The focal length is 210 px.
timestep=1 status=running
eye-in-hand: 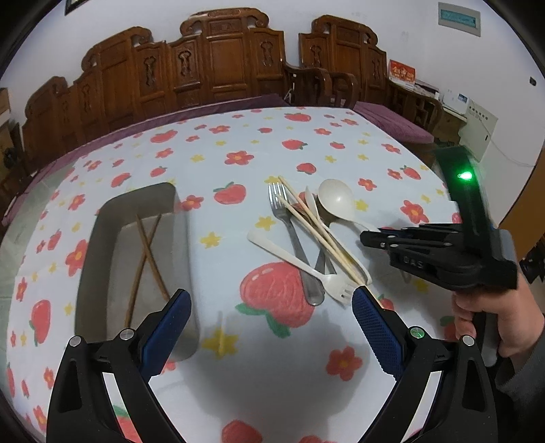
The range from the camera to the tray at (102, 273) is 194mm.
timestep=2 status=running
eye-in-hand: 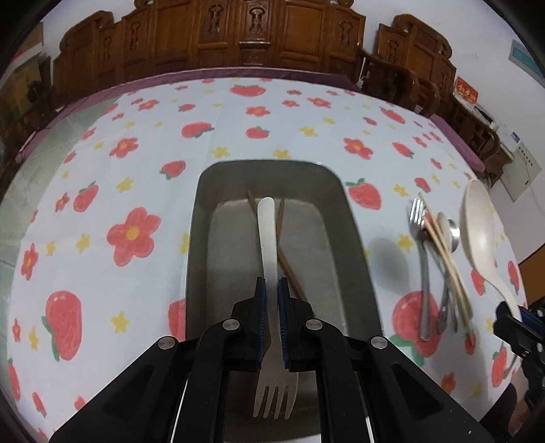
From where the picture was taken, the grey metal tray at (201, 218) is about 165mm away.
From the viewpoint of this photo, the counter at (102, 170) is 232mm away.
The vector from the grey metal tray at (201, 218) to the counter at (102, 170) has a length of 227mm.
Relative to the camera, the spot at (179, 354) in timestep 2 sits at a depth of 65mm.
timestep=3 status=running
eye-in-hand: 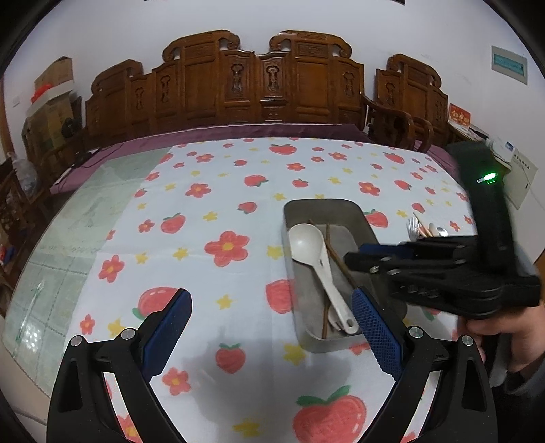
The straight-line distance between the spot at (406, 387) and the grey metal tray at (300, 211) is 295mm.
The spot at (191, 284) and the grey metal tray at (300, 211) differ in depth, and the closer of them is the spot at (191, 284).
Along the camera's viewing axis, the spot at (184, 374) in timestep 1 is 150mm out.
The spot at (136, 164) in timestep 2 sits 240mm from the camera.
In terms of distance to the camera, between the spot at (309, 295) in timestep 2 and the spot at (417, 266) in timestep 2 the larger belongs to the spot at (417, 266) in timestep 2.
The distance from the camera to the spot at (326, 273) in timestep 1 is 226mm.
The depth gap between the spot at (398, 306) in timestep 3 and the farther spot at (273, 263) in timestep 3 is 100mm.
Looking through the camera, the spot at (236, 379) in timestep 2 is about 131mm away.
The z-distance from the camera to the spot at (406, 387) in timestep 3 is 41mm.
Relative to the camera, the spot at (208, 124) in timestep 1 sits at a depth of 512mm.
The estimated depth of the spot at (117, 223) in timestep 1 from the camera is 246mm.
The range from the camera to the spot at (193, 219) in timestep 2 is 140mm.
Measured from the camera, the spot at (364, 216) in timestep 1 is 284mm away.
